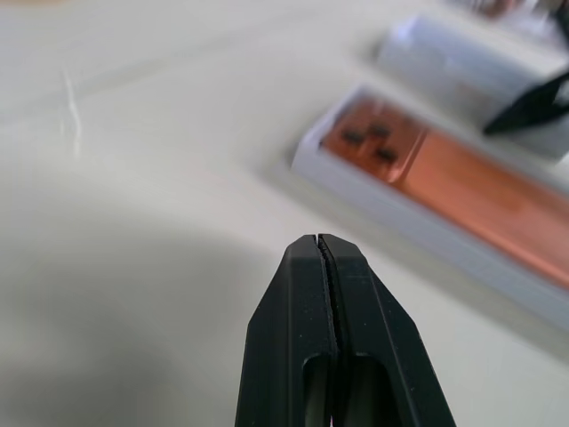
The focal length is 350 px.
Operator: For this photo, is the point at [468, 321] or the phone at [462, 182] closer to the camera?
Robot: The point at [468, 321]
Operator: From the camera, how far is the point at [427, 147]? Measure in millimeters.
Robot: 196 millimeters
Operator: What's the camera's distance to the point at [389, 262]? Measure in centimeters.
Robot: 15.7 centimeters
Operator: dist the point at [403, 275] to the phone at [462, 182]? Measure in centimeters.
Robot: 6.7 centimeters
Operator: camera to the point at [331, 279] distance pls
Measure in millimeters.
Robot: 71 millimeters
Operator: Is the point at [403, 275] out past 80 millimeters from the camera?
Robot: Yes
